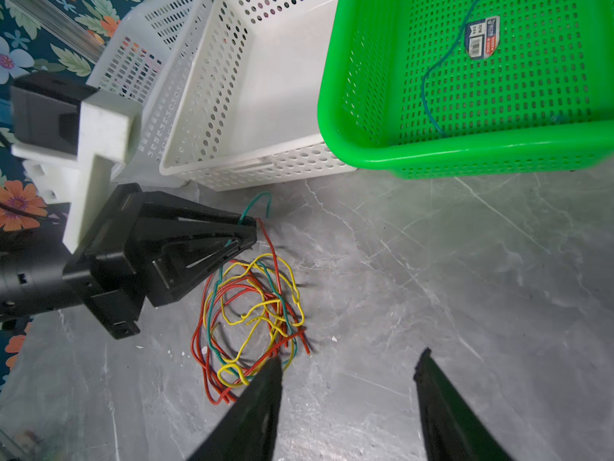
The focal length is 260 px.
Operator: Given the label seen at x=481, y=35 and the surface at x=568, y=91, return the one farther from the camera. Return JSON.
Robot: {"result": "label seen at x=481, y=35"}
